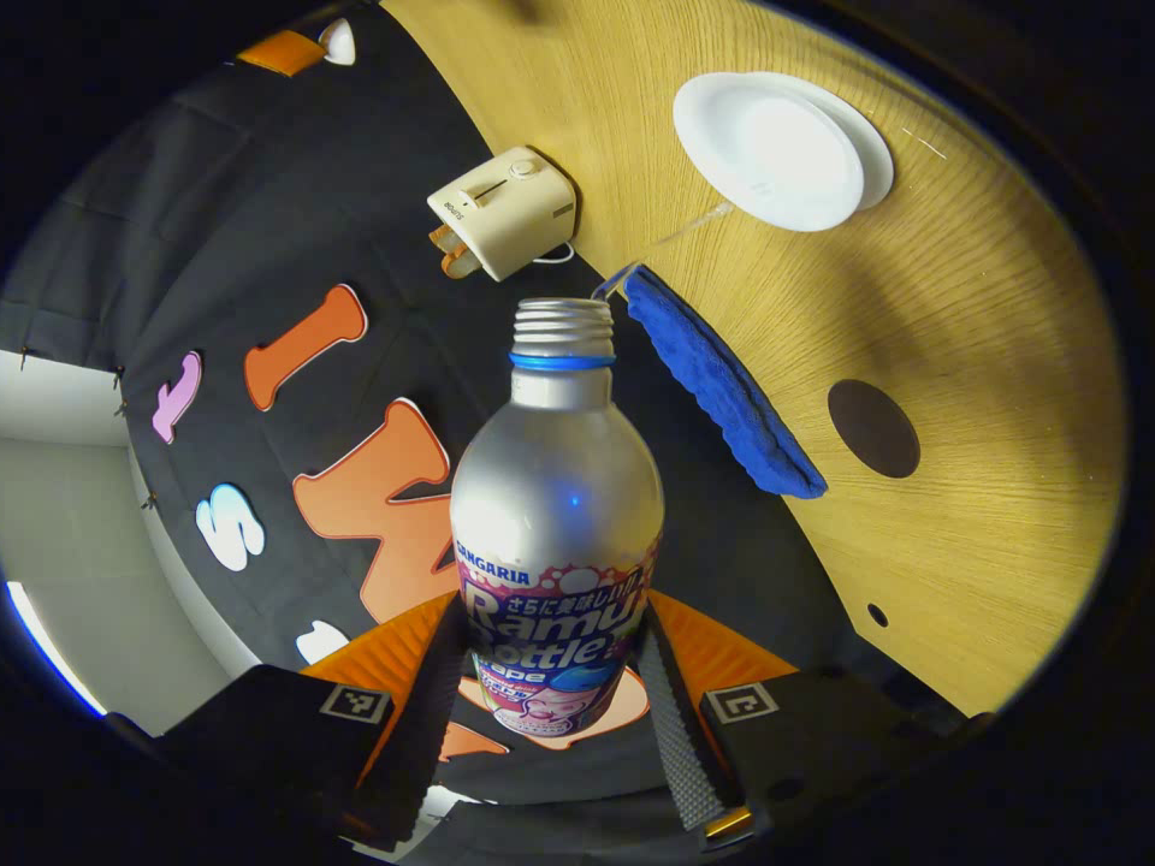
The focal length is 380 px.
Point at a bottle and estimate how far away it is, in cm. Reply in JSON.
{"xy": [557, 482], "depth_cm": 8.7}
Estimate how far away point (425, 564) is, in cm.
50.6
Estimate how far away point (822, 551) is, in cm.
43.4
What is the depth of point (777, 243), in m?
0.192
